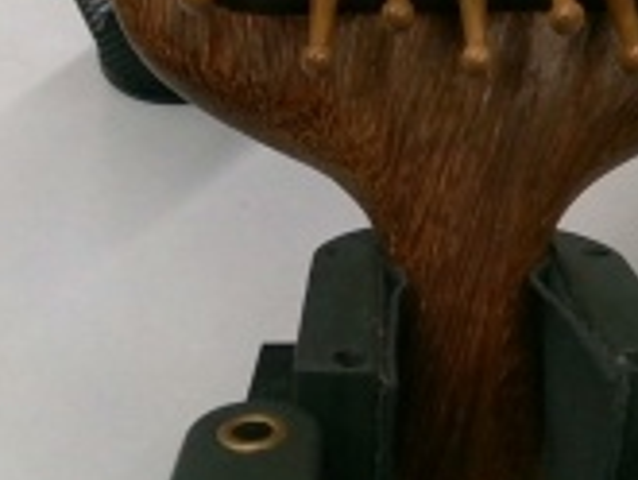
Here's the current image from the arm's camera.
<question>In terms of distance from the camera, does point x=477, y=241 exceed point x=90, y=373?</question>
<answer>No</answer>
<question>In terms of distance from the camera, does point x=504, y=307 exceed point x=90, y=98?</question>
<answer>No</answer>
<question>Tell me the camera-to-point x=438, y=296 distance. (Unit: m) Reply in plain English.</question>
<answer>About 0.084 metres from the camera.</answer>
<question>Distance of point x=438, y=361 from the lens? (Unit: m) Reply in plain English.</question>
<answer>Point x=438, y=361 sits about 0.084 metres away.</answer>
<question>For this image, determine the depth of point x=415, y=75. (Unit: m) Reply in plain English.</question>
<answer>Maybe 0.082 metres.</answer>
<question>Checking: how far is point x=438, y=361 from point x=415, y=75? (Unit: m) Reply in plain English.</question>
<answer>approx 0.028 metres</answer>
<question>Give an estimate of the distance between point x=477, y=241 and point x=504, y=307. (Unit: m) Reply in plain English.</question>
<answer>Just about 0.007 metres.</answer>
